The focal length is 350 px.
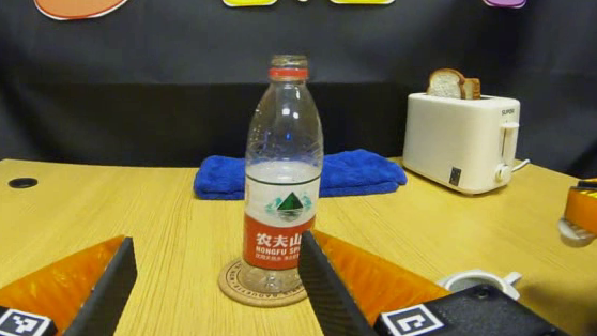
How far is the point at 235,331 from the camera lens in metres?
0.224

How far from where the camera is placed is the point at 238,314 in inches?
9.57

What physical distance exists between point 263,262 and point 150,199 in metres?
0.254

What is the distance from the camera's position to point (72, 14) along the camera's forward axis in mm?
474

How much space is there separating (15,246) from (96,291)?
277 millimetres

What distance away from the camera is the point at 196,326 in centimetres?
22.2

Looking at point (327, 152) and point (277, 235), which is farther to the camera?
point (327, 152)

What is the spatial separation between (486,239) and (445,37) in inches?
17.77

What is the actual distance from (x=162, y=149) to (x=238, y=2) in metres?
0.341

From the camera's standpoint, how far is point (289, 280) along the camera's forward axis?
269mm

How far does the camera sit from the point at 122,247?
13.5 centimetres

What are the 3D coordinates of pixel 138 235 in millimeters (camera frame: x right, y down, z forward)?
(-170, 94, 343)

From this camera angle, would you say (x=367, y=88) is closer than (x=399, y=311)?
No

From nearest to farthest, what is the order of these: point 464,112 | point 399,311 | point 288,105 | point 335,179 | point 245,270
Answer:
point 399,311 < point 288,105 < point 245,270 < point 464,112 < point 335,179

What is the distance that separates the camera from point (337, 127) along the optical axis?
25.10 inches

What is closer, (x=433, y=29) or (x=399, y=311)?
(x=399, y=311)

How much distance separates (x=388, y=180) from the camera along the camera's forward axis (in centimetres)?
54.1

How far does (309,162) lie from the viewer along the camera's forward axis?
0.781 ft

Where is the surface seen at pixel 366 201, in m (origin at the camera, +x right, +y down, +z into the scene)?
(0.100, 0.059, 0.493)

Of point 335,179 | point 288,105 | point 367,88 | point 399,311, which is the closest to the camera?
point 399,311

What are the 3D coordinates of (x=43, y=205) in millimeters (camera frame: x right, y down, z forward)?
(-330, 79, 360)

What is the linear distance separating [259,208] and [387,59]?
0.479m

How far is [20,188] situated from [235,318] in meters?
0.410
